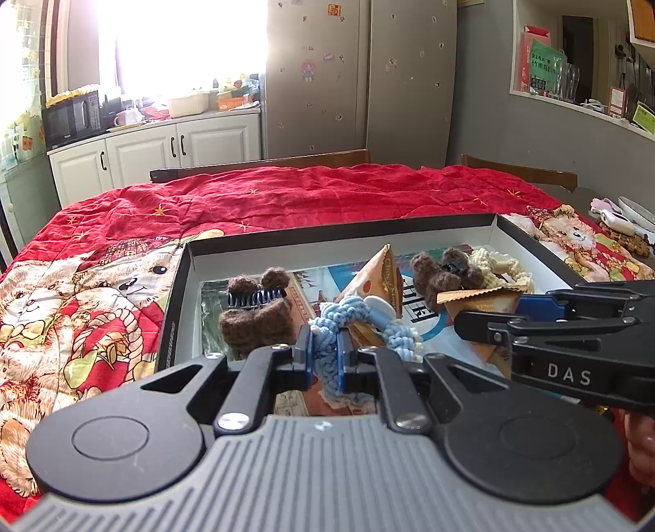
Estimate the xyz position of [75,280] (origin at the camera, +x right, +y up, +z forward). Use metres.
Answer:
(-0.259, -0.021, 0.238)

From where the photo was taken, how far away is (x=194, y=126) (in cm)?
140.2

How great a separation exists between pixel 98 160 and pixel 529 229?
191.3 centimetres

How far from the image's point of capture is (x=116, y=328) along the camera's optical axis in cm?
19.0

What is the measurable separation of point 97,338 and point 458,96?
167.9cm

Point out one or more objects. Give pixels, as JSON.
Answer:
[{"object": "kitchen window", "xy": [184, 44]}]

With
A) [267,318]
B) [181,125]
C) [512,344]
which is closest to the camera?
[512,344]

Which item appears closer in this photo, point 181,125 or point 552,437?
point 552,437

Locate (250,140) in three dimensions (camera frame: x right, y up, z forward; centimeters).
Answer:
(-39.7, 64.2, 151.4)

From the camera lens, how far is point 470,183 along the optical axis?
49.4 centimetres

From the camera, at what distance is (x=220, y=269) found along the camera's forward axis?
238mm

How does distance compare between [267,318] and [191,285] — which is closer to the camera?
[267,318]

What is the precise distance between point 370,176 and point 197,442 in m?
0.477

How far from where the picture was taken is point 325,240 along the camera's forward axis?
0.260 metres

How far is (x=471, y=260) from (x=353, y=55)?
3.994ft

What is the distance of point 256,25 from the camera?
1.499m

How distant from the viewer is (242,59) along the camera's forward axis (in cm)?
161.0

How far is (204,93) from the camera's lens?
4.767 ft
